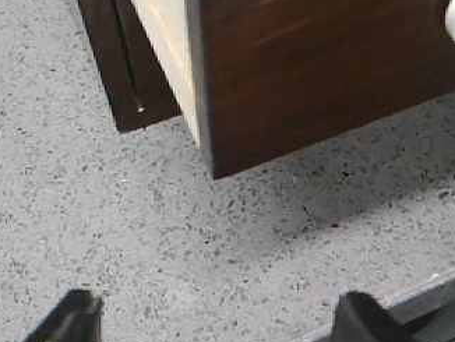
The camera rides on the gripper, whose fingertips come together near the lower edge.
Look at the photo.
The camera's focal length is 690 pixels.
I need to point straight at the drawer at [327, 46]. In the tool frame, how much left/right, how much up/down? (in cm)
Right 2.4 centimetres and up 4.1 centimetres
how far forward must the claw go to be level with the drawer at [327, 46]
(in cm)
Approximately 4.1 centimetres
